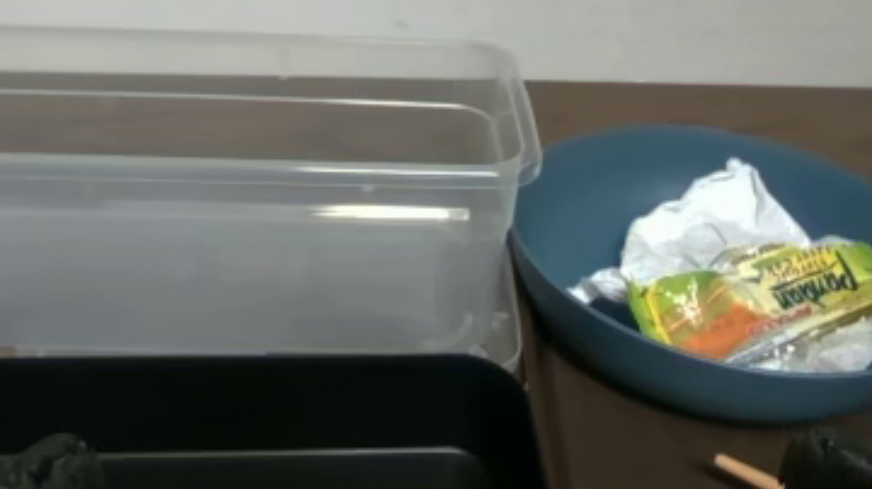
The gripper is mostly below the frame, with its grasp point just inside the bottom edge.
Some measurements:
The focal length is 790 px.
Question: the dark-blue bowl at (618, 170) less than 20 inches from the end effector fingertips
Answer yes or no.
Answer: Yes

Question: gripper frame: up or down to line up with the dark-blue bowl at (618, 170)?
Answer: Down

